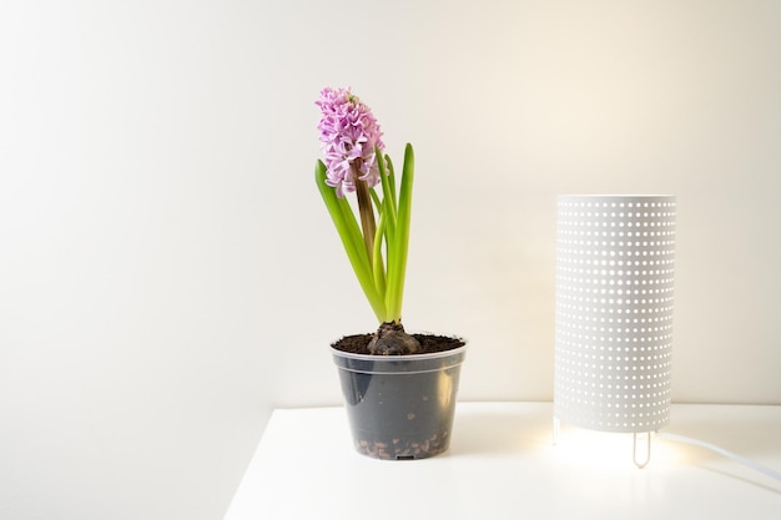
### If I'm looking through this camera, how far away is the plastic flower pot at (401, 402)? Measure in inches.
Close to 41.3 in.

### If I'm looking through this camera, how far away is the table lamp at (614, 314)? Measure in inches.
Close to 40.6 in.

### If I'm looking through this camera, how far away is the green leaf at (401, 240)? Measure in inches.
Close to 42.4 in.

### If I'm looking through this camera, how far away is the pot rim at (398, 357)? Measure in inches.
Close to 40.9 in.

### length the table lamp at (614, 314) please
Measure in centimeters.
Probably 23.1 cm.

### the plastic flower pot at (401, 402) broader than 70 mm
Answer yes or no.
yes

